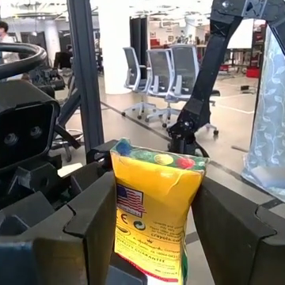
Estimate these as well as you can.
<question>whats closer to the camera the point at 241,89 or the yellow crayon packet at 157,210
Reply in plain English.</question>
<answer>Checking the point at 241,89 against the yellow crayon packet at 157,210, the one with less depth is the yellow crayon packet at 157,210.</answer>
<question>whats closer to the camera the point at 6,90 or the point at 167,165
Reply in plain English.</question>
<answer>Checking the point at 6,90 against the point at 167,165, the one with less depth is the point at 167,165.</answer>
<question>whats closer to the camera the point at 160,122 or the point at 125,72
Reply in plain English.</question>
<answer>Checking the point at 160,122 against the point at 125,72, the one with less depth is the point at 160,122.</answer>
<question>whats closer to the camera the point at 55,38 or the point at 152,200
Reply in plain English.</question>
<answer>Checking the point at 55,38 against the point at 152,200, the one with less depth is the point at 152,200.</answer>
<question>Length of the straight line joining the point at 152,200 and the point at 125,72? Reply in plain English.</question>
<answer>As the crow flies, the point at 152,200 to the point at 125,72 is 4.96 meters.</answer>
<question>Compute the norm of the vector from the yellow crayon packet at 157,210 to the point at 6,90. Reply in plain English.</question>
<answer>The actual distance between the yellow crayon packet at 157,210 and the point at 6,90 is close to 0.12 meters.</answer>
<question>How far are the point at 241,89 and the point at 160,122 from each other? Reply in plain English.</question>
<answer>Measured in 3D, the distance from the point at 241,89 to the point at 160,122 is 2.34 meters.</answer>
